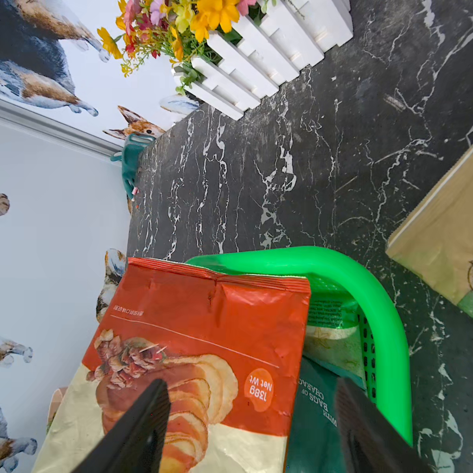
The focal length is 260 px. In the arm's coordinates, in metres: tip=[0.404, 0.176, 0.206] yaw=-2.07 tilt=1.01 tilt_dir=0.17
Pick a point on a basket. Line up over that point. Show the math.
Basket: pixel (336, 274)
Where the gripper would land: (254, 390)
Offset right in the image ≈ -0.014 m (measured parallel to the ground, though from here the point appears right of the landing spot)
Offset up in the image ≈ 0.051 m
Image right, in the arm's axes = (cos(yaw), sin(yaw)) = (cos(-2.07), sin(-2.07)) = (-0.479, -0.878)
Image up, in the arm's axes = (-sin(yaw), cos(yaw)) = (0.878, -0.479)
Move = offset right * image right + offset up * image up = -0.014 * (-0.479, -0.878) + 0.051 * (0.878, -0.479) = (0.051, -0.012) m
Target = tip + move = (0.404, 0.176) + (0.051, -0.012) = (0.455, 0.164) m
Length of the move = sqrt(0.051^2 + (-0.012)^2) = 0.052 m
Lined up to begin with (within 0.02 m)? 0.052 >= 0.02, so no
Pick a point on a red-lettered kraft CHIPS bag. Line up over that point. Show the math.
Red-lettered kraft CHIPS bag: pixel (202, 329)
Where the gripper would land: (254, 390)
Offset right in the image ≈ -0.110 m
Offset up in the image ≈ 0.014 m
Image right, in the arm's axes = (cos(yaw), sin(yaw)) = (cos(-2.07), sin(-2.07)) = (-0.479, -0.878)
Image up, in the arm's axes = (-sin(yaw), cos(yaw)) = (0.878, -0.479)
Move = offset right * image right + offset up * image up = -0.110 * (-0.479, -0.878) + 0.014 * (0.878, -0.479) = (0.065, 0.090) m
Target = tip + move = (0.404, 0.176) + (0.065, 0.090) = (0.469, 0.266) m
Length of the move = sqrt(0.065^2 + 0.090^2) = 0.111 m
Lined up to begin with (within 0.02 m)? 0.111 >= 0.02, so no
